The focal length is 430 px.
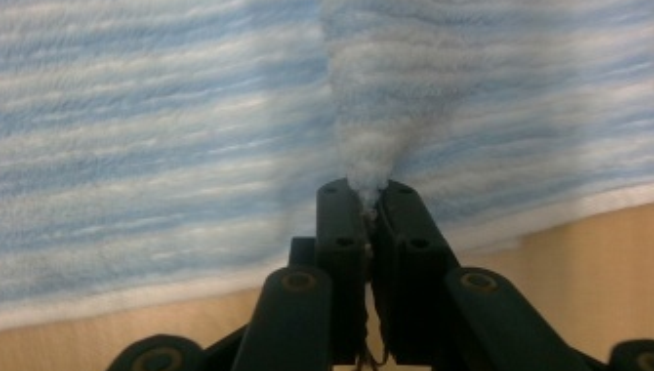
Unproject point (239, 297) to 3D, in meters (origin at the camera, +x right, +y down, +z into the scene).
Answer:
(-0.031, 0.039, 0.146)

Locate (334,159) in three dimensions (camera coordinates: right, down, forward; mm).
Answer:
(2, -8, 134)

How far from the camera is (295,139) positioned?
136mm

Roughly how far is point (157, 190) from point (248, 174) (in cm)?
3.0

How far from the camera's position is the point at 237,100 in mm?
139

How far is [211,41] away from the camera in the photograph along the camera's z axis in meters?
0.14

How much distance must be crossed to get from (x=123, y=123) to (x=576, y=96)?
0.15 metres

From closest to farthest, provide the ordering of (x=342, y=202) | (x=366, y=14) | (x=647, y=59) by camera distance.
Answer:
(x=342, y=202) < (x=366, y=14) < (x=647, y=59)

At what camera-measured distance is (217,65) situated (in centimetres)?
13.7

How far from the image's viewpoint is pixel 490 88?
0.14m

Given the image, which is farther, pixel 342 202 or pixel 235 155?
pixel 235 155

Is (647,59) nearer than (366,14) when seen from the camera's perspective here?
No

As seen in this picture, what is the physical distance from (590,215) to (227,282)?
13.4 centimetres

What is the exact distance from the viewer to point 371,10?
0.12 metres

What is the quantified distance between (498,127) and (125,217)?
0.415ft

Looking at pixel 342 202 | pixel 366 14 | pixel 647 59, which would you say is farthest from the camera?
pixel 647 59

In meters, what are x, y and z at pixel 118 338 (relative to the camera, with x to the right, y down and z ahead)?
(-0.072, 0.053, 0.143)

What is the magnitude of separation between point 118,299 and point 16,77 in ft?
0.26

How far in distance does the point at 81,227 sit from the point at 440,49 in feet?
0.42

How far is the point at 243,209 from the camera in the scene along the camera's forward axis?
14.3 cm

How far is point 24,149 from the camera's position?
0.13 metres

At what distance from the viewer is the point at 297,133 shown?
0.14 meters

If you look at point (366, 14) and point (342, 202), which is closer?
point (342, 202)
